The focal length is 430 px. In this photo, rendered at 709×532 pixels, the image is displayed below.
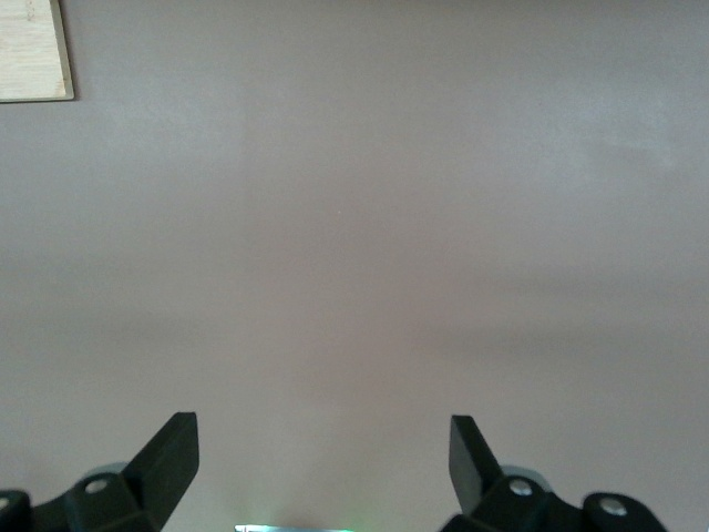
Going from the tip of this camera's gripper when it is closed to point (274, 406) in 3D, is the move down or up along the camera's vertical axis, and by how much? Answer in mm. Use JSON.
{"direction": "down", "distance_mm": 151}

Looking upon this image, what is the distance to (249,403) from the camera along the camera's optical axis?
650 millimetres

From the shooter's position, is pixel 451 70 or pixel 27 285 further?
pixel 27 285

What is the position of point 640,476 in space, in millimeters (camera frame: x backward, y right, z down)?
(-672, 449, 330)

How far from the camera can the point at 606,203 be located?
57.9 centimetres

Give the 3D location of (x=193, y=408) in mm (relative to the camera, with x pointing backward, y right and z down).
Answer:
(-652, -251, 215)

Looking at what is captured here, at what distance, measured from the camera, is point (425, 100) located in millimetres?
551

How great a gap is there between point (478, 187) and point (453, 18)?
0.212m

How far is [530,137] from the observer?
1.839ft

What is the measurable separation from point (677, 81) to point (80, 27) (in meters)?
0.761

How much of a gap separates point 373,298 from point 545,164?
29.4 centimetres

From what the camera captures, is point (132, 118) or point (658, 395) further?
point (658, 395)

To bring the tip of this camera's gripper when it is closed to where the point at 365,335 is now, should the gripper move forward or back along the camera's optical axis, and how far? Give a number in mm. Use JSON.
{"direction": "forward", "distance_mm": 460}

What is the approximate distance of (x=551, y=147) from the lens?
563 millimetres

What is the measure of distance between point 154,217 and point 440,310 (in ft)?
1.378

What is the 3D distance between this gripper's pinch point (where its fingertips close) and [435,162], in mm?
466

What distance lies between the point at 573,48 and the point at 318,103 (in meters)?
0.329

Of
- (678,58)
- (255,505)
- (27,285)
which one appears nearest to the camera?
(678,58)

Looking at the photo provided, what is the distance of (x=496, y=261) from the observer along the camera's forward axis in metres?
0.598

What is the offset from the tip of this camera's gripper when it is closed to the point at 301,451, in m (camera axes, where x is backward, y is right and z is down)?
(-0.503, -0.076, 0.227)

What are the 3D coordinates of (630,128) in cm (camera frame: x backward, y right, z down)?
(-55.7, 35.9, -18.3)

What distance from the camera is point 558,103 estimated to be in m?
0.551

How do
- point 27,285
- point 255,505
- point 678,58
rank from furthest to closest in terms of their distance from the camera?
point 255,505
point 27,285
point 678,58

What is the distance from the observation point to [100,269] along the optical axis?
605 millimetres

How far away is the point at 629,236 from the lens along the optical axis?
0.588 metres

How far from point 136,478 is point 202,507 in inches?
27.26

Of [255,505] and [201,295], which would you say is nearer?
[201,295]
